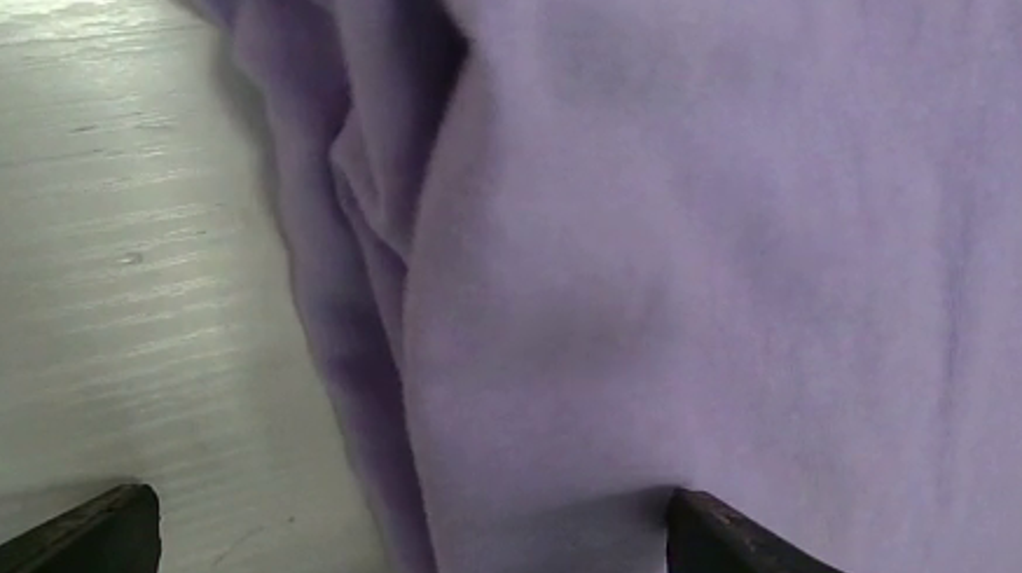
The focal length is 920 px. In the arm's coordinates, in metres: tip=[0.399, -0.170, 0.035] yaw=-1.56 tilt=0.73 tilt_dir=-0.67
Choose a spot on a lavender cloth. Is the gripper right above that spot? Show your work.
Lavender cloth: pixel (756, 169)
Where the gripper would land: (407, 509)
Offset right in the image ≈ 0.064 m
Offset up in the image ≈ 0.051 m
Image right, in the arm's axes = (cos(yaw), sin(yaw)) = (cos(-1.56), sin(-1.56)) = (0.011, -1.000)
Image up, in the arm's axes = (-sin(yaw), cos(yaw)) = (1.000, 0.011)
Move = offset right * image right + offset up * image up = 0.064 * (0.011, -1.000) + 0.051 * (1.000, 0.011) = (0.052, -0.063) m
Target = tip + move = (0.399, -0.170) + (0.052, -0.063) = (0.451, -0.233) m
Distance to move = sqrt(0.052^2 + (-0.063)^2) = 0.082 m
Lined up (within 0.02 m)? 0.082 >= 0.02, so no
